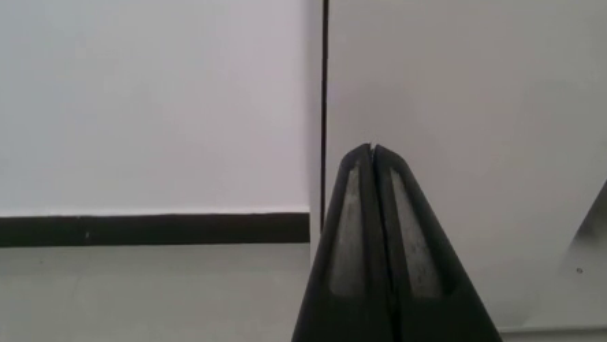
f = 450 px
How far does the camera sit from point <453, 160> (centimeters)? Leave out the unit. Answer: 38.4
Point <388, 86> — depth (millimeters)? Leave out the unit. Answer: 334
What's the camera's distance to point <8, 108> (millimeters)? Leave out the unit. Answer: 731
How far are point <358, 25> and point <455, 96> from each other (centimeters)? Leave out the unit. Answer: 9.9
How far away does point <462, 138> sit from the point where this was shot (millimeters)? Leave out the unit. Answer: 369
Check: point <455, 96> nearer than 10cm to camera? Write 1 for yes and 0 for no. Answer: 0
